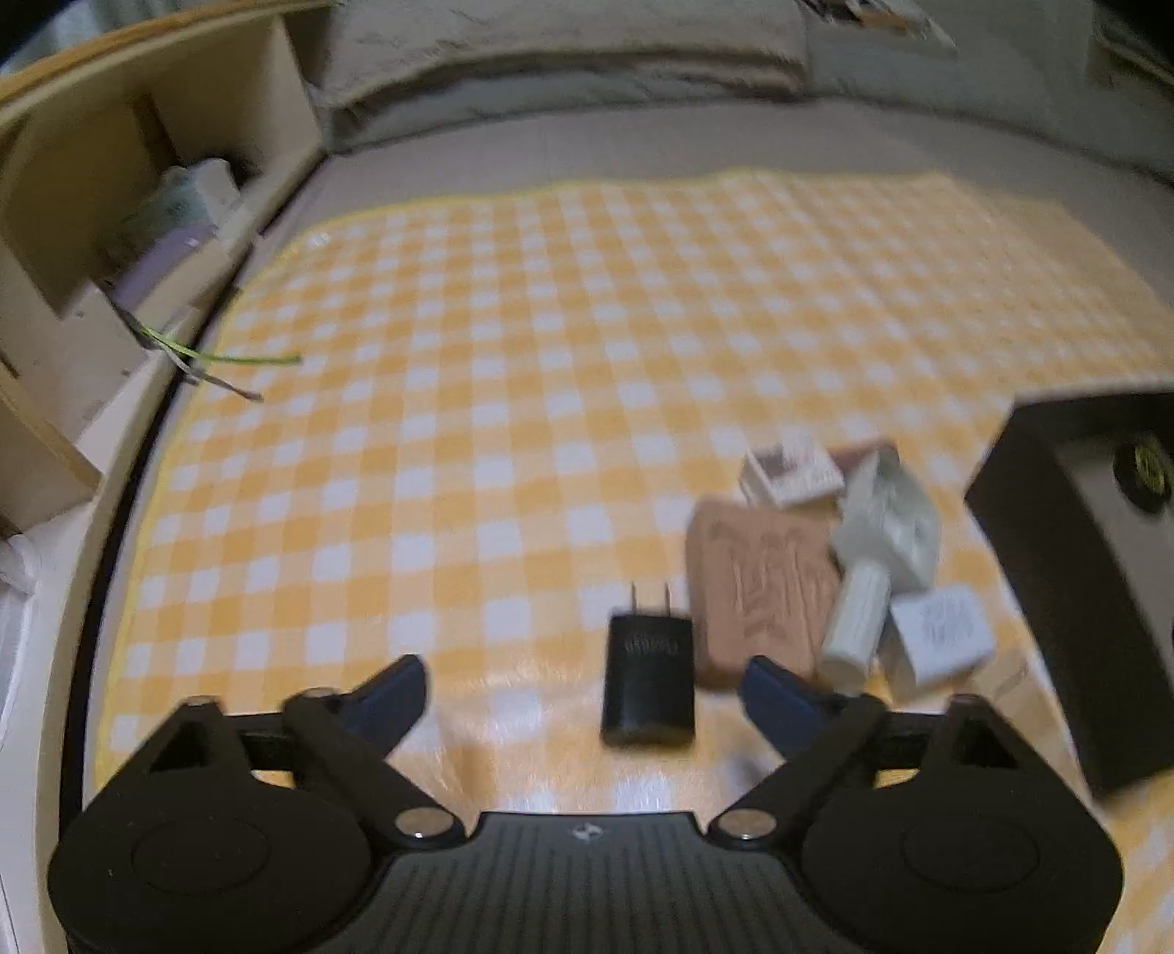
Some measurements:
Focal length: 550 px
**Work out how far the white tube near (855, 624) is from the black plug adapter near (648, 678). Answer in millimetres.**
73

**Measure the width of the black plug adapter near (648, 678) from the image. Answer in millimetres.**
30

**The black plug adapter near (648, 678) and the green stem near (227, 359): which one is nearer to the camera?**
black plug adapter

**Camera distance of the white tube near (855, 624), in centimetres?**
17.0

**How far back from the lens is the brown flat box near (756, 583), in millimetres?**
194

